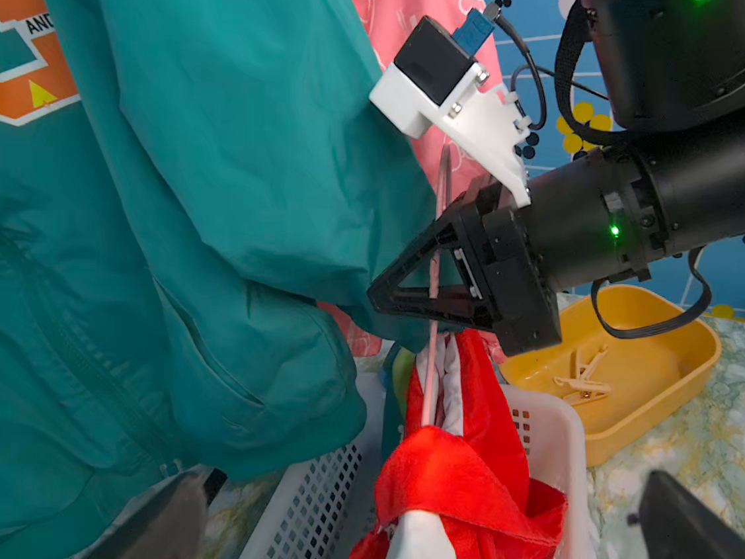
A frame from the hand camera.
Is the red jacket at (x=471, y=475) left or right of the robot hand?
Right.
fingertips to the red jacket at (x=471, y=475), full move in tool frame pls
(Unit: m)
Right 0.029 meters, down 0.102 meters, forward 0.082 meters.
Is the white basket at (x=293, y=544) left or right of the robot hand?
Left.
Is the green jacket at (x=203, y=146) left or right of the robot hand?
Left.
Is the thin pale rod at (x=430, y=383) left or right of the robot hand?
Right.
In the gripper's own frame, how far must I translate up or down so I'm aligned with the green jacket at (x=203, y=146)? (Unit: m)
Up 0.029 meters.
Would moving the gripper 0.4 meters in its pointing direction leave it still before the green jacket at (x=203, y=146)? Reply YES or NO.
NO.
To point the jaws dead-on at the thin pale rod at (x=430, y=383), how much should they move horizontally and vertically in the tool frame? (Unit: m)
Right 0.012 meters, down 0.108 meters.
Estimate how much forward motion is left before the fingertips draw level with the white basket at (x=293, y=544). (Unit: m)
0.185 meters.
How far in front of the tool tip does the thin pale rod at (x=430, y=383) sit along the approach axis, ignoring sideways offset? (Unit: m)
0.147 meters.
